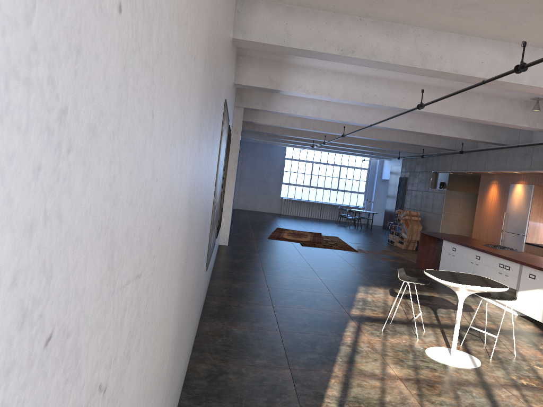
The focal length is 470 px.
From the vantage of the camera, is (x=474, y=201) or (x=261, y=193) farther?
(x=261, y=193)

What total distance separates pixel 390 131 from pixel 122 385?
47.4 feet

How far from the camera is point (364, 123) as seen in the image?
39.1ft

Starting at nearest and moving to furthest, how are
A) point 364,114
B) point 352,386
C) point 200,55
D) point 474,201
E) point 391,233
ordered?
point 200,55, point 352,386, point 364,114, point 474,201, point 391,233

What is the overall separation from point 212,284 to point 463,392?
14.0 feet

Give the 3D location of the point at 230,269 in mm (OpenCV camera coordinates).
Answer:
(-1165, 1064, 8964)

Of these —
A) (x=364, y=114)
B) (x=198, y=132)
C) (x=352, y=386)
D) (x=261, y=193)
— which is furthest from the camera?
(x=261, y=193)

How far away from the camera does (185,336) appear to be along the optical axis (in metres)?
3.63

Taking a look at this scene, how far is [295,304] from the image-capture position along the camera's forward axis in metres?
6.97

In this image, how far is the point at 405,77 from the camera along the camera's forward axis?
867 cm

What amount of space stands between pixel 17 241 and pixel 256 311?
597 cm

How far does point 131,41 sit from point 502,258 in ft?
28.0

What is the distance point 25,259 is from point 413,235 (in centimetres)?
1578

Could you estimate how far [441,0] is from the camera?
202 inches

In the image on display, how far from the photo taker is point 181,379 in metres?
3.71

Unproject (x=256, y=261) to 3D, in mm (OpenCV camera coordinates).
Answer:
(-758, 1033, 10146)

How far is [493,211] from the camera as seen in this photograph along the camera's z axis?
12884mm

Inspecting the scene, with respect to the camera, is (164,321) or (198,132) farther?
(198,132)

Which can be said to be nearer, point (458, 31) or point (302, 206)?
point (458, 31)

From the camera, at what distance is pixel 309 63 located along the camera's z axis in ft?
28.0

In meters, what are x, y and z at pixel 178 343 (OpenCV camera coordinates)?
(-0.73, 0.85, 3.05)

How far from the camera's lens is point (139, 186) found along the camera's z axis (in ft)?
4.01

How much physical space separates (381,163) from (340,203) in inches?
120
